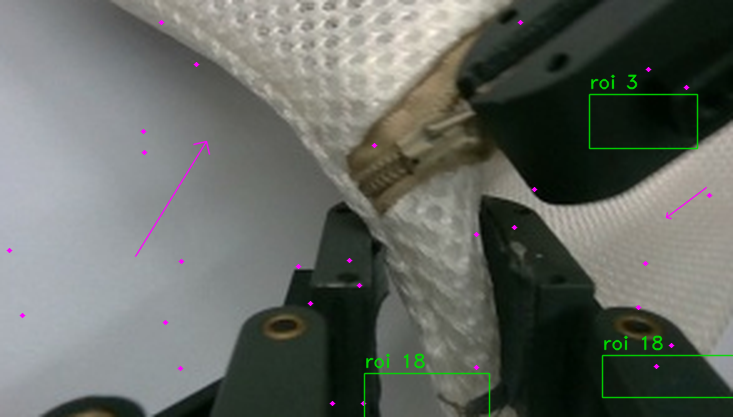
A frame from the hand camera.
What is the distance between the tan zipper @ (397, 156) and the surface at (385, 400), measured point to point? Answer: I get 7.1 cm.
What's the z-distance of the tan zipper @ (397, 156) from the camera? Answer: Close to 8.0 cm.
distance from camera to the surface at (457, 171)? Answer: Somewhere near 8.2 cm.
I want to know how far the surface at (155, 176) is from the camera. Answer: 15.4 cm from the camera.
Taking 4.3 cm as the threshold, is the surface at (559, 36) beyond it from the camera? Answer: Yes
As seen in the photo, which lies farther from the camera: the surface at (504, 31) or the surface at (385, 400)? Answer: That's the surface at (385, 400).
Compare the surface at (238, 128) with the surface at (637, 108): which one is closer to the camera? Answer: Should be the surface at (637, 108).
